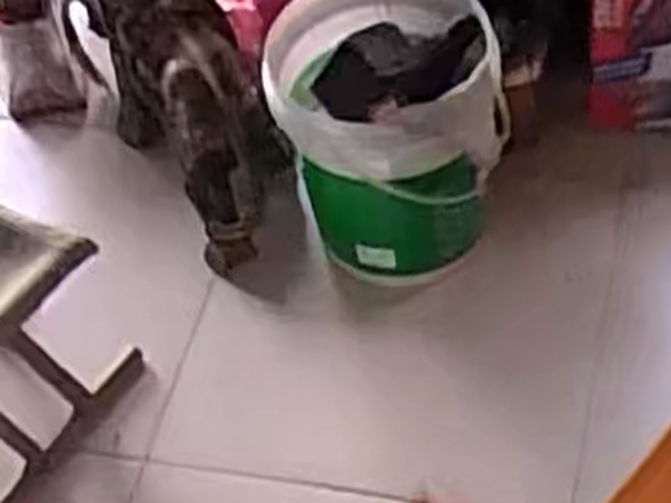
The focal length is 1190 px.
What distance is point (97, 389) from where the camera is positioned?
5.631ft

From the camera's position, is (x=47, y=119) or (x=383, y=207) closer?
(x=383, y=207)

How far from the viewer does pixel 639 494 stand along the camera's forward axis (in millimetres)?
945

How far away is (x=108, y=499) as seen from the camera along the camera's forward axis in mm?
1635

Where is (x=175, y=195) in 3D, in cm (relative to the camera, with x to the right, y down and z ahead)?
(-25.4, -8.8, 194.6)

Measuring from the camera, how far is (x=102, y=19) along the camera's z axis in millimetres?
1923

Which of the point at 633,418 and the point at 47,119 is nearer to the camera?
the point at 633,418

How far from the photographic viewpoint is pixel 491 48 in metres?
1.586

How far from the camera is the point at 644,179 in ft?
6.039

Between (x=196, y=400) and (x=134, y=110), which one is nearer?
(x=196, y=400)

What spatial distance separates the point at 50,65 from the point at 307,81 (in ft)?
1.823

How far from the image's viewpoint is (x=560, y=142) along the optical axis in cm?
184.9

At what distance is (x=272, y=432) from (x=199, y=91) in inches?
20.09

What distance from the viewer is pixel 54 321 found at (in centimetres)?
176.5

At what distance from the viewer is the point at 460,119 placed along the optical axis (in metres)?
1.483

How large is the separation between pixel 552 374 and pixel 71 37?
92.7 centimetres

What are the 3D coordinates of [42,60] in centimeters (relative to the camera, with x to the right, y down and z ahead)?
(-46.0, -29.9, 196.5)

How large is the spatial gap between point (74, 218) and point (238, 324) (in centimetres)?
36.9

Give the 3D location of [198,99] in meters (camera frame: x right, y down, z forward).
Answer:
(-0.198, -0.220, 1.785)

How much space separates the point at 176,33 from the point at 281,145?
21.9 cm

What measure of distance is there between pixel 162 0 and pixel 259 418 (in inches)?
24.19
